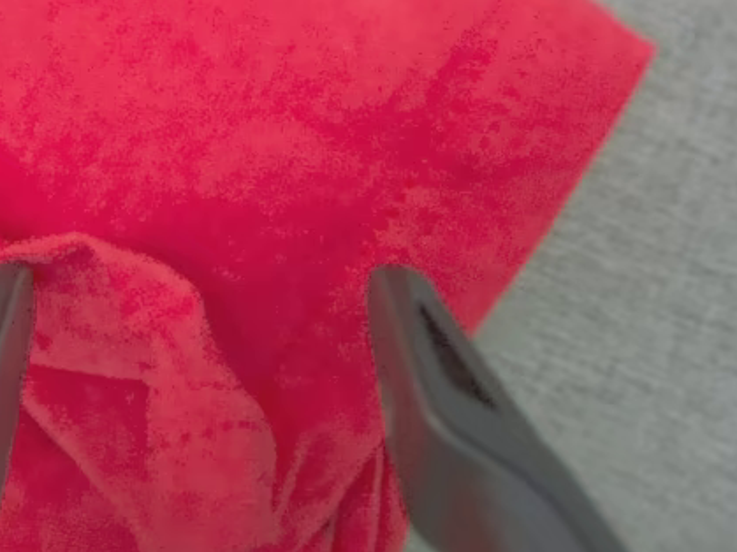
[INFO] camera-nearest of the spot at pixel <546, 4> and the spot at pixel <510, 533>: the spot at pixel <510, 533>
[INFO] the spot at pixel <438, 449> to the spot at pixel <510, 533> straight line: 1 centimetre
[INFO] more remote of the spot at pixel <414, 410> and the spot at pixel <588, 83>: the spot at pixel <588, 83>
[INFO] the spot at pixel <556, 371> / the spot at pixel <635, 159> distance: 3 centimetres
